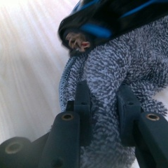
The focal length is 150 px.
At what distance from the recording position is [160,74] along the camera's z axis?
11.2cm

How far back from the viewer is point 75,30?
0.093 m

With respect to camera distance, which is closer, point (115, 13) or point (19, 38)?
point (115, 13)

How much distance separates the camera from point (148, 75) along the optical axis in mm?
114

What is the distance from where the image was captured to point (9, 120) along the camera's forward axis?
176 mm

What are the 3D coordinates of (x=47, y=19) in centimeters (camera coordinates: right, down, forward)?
(-5.6, -9.9, 23.3)

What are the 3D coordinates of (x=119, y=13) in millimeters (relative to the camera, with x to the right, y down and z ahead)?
(18, -36, 76)

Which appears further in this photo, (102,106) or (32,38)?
(32,38)

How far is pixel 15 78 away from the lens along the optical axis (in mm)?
198

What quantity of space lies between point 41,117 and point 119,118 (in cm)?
11.3

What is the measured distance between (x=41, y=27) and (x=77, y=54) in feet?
0.525

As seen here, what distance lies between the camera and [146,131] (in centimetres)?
6.0

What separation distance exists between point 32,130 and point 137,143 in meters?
0.128

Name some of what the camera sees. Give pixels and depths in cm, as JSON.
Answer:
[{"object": "bunched grey fluffy cloth", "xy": [138, 59], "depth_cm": 10.2}]

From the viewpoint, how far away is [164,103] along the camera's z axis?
0.494 ft

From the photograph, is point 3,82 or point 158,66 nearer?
point 158,66

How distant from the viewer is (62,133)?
58 mm

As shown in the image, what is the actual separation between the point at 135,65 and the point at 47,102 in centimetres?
11.2
